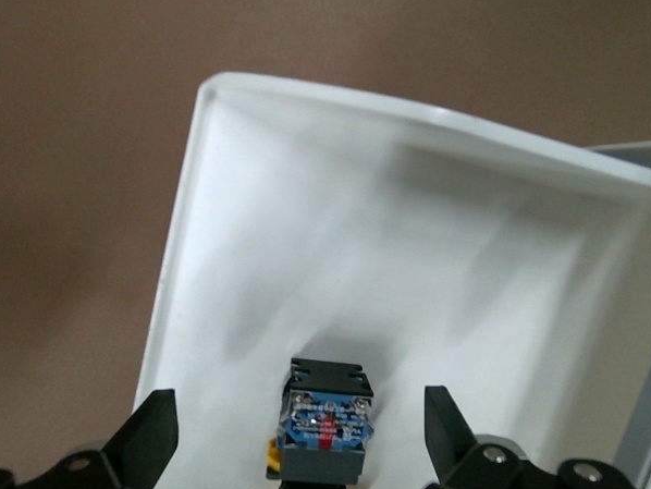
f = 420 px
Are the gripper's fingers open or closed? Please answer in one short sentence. The gripper's fingers are open.
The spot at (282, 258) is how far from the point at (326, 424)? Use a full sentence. The spot at (282, 258) lies at a distance from the point at (326, 424) of about 7.0 cm.
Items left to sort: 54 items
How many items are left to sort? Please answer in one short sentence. There are 54 items left to sort.
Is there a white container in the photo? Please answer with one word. Yes
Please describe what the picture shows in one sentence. The picture shows a white tray on a brown surface, with a small black and blue object in the tray between two black gripper fingers.
